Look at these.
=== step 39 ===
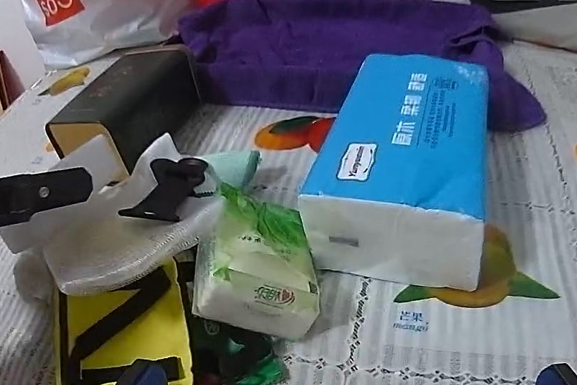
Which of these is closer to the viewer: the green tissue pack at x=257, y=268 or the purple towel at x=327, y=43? The green tissue pack
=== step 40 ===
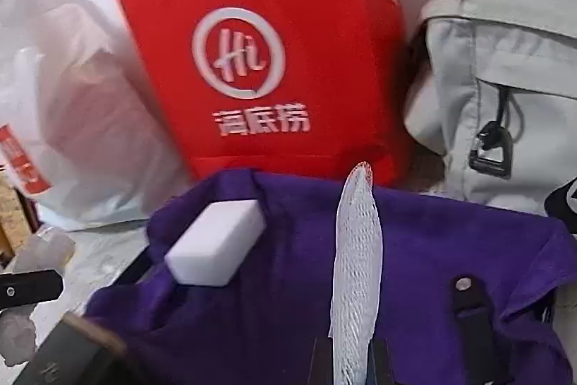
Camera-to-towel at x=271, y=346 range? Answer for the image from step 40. 29.7 cm
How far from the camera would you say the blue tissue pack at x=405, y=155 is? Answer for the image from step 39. 20.7 cm
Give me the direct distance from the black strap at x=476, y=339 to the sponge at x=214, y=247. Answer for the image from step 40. 20.3 cm
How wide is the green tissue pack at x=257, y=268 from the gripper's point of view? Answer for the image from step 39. 5.8 cm
